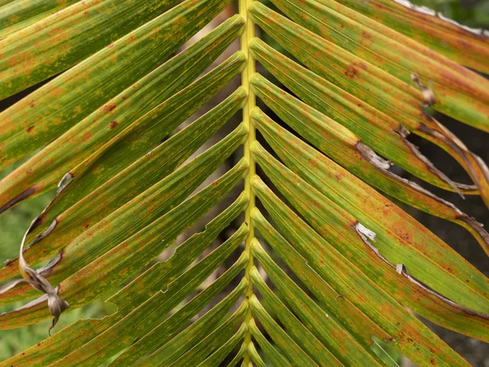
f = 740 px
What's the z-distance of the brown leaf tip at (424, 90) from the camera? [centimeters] About 77.1 cm.
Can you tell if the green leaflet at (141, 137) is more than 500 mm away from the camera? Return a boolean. true
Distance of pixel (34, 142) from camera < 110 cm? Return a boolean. true
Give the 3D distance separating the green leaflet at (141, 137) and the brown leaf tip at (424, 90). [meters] My estimate is 0.326 m.
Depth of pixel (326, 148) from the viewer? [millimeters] Estimated at 874 mm.
